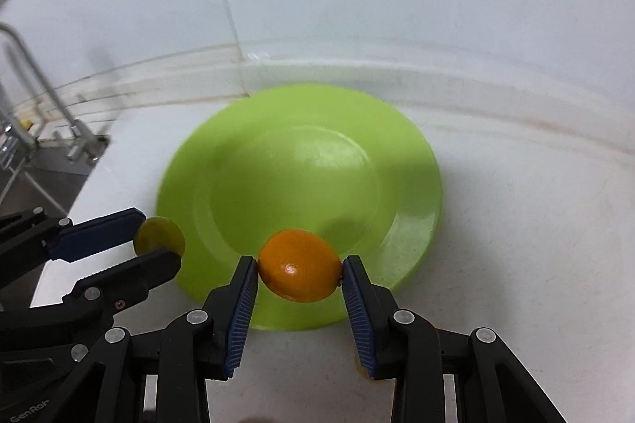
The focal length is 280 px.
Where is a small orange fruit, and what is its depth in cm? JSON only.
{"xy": [299, 266], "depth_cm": 10.5}
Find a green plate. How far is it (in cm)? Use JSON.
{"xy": [332, 162], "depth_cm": 20.9}
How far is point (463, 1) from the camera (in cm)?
17.8
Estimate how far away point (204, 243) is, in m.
0.17
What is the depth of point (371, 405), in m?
0.12
